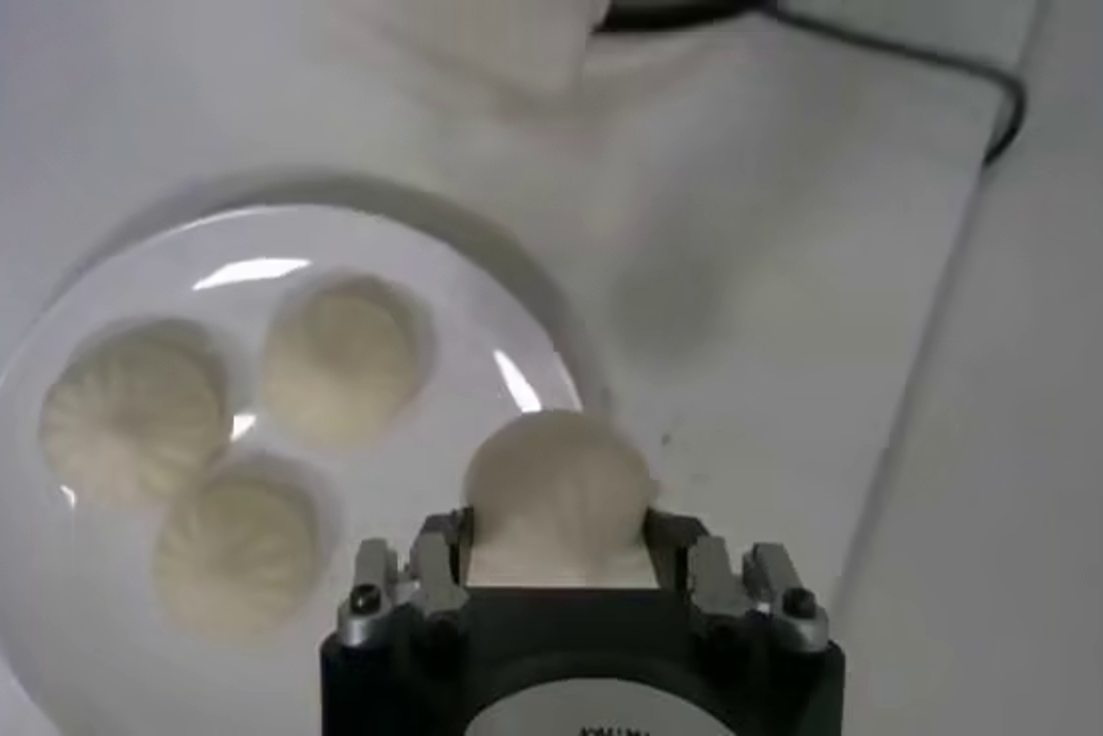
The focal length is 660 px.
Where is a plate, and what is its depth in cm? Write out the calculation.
Pixel: (118, 675)
Endpoints: (36, 701), (415, 231)
Size in the image = sqrt((415 - 36)**2 + (701 - 231)**2) = 604 px
Physical size ~ 31.0 cm
Depth = focal length * physical size / size in the image = 660 * 31.0 / 604 = 33.9 cm
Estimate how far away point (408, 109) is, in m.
0.372
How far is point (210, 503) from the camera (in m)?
0.352
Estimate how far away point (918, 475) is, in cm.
45.2
